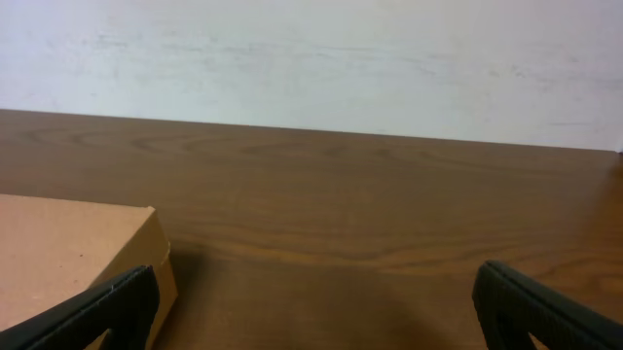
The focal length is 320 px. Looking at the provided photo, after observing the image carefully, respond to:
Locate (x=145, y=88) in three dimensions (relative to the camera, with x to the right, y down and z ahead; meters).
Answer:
(-0.302, -0.157, 0.581)

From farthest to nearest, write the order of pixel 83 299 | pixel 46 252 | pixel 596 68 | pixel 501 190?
pixel 596 68, pixel 501 190, pixel 46 252, pixel 83 299

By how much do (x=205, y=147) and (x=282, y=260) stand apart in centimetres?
28.4

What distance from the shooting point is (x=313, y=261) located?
0.327 metres

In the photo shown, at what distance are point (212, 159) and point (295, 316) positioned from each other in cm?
30.1

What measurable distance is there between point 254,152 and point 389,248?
0.915 feet

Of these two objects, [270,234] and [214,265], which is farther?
[270,234]

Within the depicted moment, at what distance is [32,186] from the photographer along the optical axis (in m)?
0.411

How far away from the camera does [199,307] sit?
27.4cm

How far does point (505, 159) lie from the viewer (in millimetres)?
550

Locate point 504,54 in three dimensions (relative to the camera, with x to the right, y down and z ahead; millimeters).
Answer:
(328, -199, 524)

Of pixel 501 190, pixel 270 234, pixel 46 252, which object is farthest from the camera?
pixel 501 190

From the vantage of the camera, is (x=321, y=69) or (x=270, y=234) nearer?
(x=270, y=234)

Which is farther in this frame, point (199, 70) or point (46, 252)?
point (199, 70)

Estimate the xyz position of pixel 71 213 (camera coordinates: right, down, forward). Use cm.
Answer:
(-16.7, 2.8, 22.0)

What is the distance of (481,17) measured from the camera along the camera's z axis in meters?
0.496

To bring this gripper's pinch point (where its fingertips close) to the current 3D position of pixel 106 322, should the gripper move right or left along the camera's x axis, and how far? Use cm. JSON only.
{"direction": "left", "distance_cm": 4.7}

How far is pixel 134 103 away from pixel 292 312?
52.0 cm

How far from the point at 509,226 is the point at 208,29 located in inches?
20.89

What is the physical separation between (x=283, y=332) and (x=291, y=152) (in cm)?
32.1

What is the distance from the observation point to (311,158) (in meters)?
0.516

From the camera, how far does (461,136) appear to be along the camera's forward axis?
23.72 inches

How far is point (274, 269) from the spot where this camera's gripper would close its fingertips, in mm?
230

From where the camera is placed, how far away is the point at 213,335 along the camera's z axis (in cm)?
25.3

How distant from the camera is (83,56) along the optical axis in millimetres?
562

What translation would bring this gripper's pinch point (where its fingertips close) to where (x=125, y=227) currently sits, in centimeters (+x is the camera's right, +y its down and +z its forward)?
(-12.2, 0.1, 11.3)

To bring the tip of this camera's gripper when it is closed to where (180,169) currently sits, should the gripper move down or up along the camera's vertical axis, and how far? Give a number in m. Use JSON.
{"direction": "up", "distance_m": 0.041}
